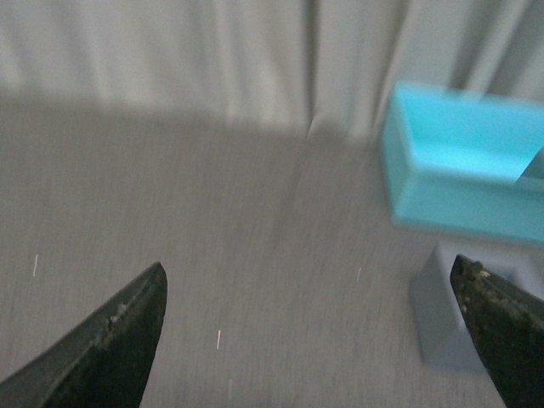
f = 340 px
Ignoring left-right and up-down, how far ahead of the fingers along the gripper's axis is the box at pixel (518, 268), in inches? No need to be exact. 7 inches
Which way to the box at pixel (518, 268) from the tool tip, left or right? Right
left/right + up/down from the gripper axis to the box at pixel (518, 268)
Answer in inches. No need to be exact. Right 9 inches, down 6 inches
